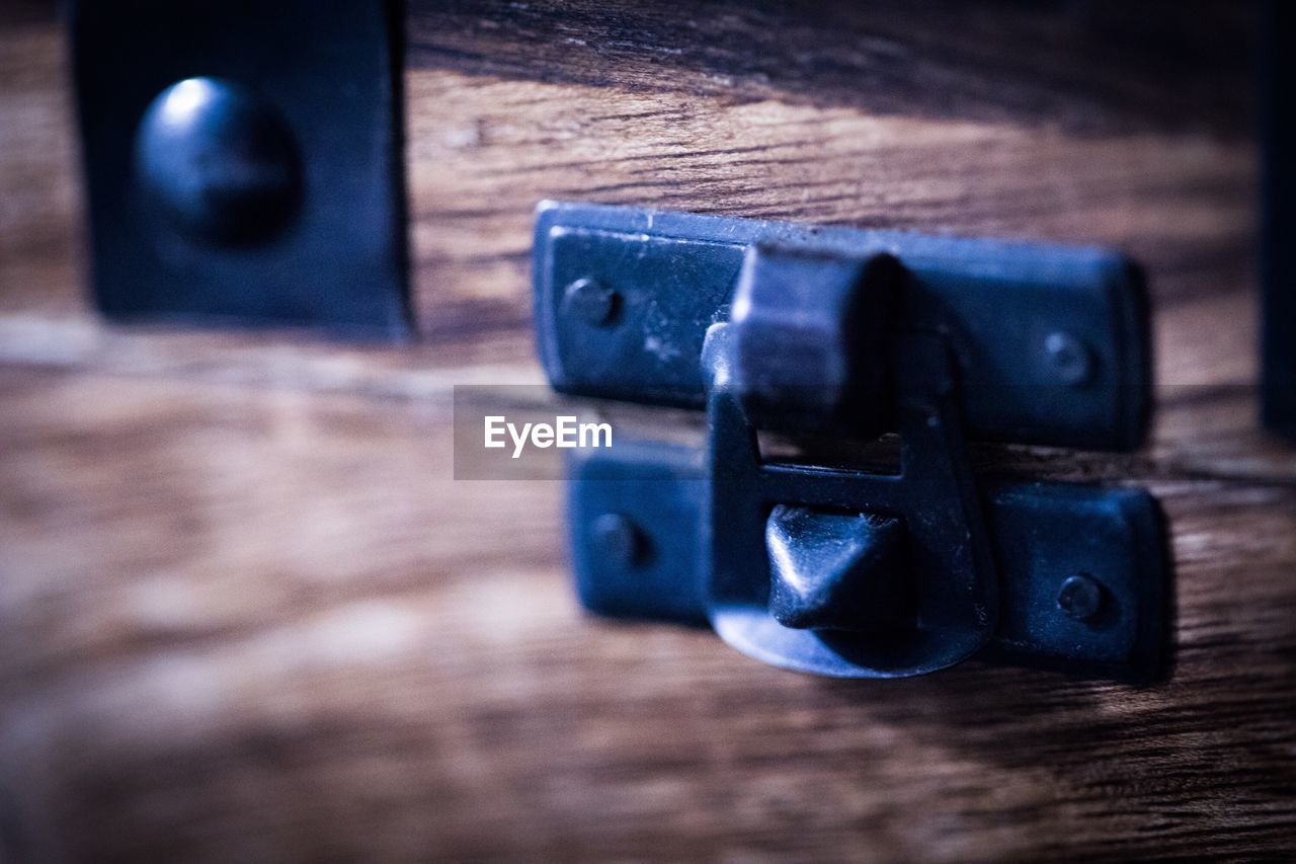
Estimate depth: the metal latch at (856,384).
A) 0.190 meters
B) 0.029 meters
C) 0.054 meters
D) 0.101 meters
D
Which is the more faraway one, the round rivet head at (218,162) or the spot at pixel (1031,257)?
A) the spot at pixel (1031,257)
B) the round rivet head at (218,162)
B
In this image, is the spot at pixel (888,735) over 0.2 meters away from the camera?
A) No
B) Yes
A
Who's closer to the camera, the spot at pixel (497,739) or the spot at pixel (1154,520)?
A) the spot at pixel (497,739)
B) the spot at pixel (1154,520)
B
